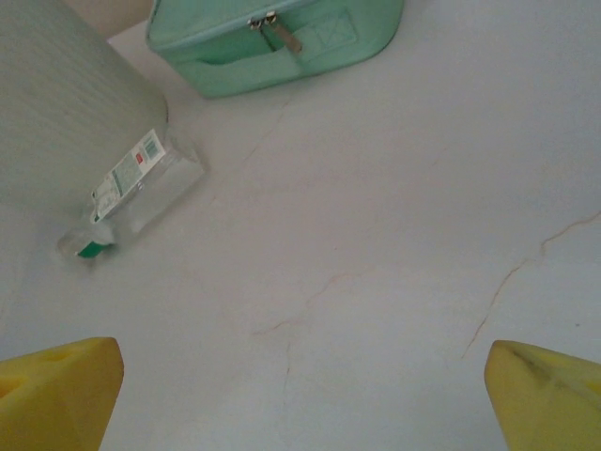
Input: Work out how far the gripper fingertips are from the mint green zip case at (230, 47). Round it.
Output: 33 centimetres
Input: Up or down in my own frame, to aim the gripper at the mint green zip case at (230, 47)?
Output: up
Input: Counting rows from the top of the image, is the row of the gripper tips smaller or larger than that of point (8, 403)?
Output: smaller
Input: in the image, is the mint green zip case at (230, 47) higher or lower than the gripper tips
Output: higher
